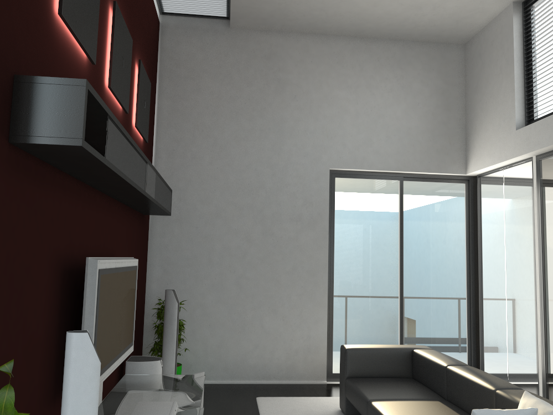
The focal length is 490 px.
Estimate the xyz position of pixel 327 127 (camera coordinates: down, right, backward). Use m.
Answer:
(-1.04, 0.67, -6.41)

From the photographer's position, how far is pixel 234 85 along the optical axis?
20.8 ft

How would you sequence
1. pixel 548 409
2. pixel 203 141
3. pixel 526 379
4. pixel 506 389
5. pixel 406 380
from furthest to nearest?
pixel 203 141 → pixel 526 379 → pixel 406 380 → pixel 506 389 → pixel 548 409

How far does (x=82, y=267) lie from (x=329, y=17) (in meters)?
4.38

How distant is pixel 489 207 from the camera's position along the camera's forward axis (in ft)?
20.5

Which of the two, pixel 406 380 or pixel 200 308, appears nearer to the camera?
pixel 406 380

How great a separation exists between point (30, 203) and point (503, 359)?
5.50 m

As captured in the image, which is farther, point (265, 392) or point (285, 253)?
point (285, 253)

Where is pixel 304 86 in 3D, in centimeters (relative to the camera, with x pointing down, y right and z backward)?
(-158, 36, -644)

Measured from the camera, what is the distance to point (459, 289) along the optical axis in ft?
21.4

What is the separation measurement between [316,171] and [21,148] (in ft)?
14.6

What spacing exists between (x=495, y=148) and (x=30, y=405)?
5404 millimetres

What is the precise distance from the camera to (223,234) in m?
6.13

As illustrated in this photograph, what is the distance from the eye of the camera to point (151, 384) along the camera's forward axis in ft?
13.6

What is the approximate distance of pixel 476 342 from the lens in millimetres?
6418

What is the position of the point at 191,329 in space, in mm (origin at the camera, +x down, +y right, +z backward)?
(1490, -1032, -5973)

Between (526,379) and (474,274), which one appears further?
(474,274)

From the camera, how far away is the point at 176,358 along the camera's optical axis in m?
5.07

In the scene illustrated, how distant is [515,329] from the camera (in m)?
5.60

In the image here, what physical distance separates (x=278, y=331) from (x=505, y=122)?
12.0 feet

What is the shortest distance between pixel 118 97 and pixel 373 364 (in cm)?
341

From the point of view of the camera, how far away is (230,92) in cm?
632

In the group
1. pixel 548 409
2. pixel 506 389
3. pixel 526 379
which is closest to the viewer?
pixel 548 409
